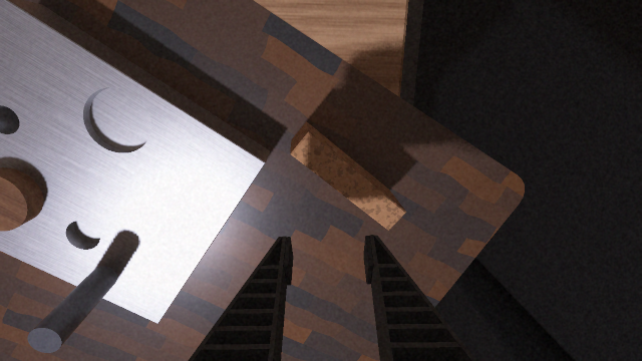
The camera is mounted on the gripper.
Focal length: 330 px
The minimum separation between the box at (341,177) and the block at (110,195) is 1.6 centimetres.
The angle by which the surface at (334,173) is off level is 0°.
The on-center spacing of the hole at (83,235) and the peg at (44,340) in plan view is 3.0 centimetres.
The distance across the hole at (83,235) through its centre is 2.0 centimetres.
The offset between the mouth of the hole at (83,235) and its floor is 0.8 centimetres.
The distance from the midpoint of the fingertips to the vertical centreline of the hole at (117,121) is 12.0 centimetres.
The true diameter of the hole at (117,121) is 3.6 centimetres.
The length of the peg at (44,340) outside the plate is 5.3 centimetres.
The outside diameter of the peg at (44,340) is 1.5 centimetres.
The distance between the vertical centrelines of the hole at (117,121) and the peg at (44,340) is 10.1 centimetres.
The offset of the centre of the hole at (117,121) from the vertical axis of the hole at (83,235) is 7.6 centimetres.
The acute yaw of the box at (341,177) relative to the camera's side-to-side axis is 40°.
